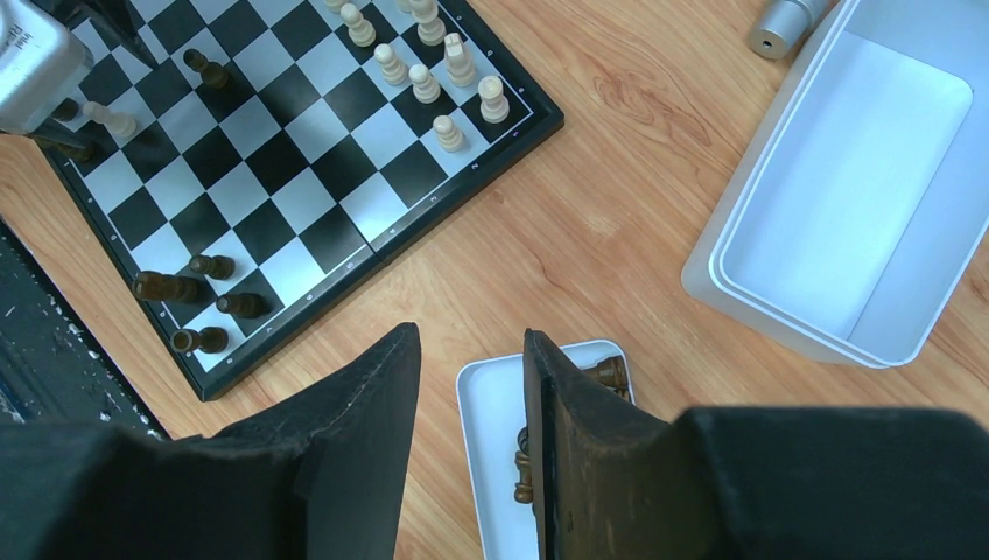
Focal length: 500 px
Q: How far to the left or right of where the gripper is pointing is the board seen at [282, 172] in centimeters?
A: For the board seen at [282, 172]: 12.6 centimetres left.
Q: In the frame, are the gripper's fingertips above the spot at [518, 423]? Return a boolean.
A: True.
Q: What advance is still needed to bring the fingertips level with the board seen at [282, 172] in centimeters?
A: Roughly 17.1 centimetres ahead of the tips.
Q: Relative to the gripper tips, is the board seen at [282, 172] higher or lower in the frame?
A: In the frame, the board seen at [282, 172] appears higher than the gripper tips.
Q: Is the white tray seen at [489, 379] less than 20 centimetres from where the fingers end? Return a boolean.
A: true
